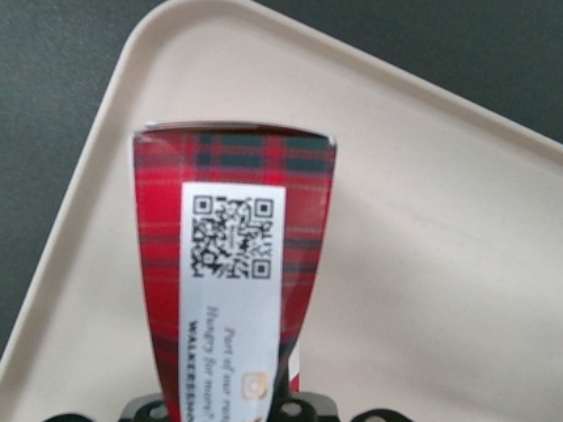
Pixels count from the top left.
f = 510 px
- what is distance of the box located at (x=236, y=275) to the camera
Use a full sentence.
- The distance from the camera to the box located at (x=236, y=275) is 85 mm.
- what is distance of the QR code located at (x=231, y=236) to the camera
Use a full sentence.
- The distance from the camera to the QR code located at (x=231, y=236) is 84 mm.
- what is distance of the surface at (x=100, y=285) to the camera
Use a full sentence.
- The distance from the camera to the surface at (x=100, y=285) is 197 mm.
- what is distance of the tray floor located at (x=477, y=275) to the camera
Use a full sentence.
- The distance from the camera to the tray floor located at (x=477, y=275) is 219 mm.
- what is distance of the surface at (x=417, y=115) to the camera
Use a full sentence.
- The distance from the camera to the surface at (x=417, y=115) is 209 mm.
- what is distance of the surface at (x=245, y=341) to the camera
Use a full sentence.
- The distance from the camera to the surface at (x=245, y=341) is 87 mm.
